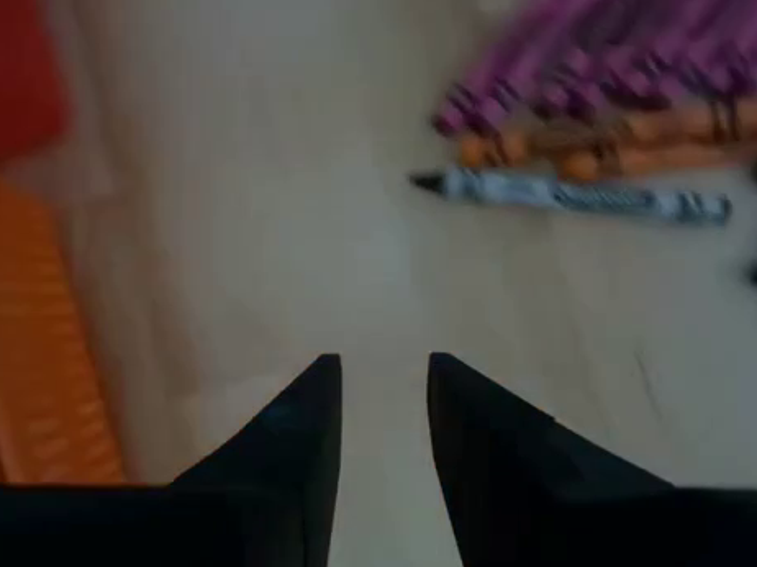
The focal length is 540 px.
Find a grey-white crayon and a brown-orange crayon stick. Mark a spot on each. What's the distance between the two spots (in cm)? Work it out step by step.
Grey-white crayon: pixel (489, 187), depth ≈ 16.4 cm
Brown-orange crayon stick: pixel (715, 123), depth ≈ 14.9 cm
Gap across the image ≈ 6.1 cm
Depth gap = 16.4 − 14.9 = 1.5 cm
Distance = √(gap across the image² + depth gap²) = √(6.1² + 1.5²) = 6.3 cm
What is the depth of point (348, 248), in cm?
17.8
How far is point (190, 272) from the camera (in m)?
0.19
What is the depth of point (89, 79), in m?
0.20
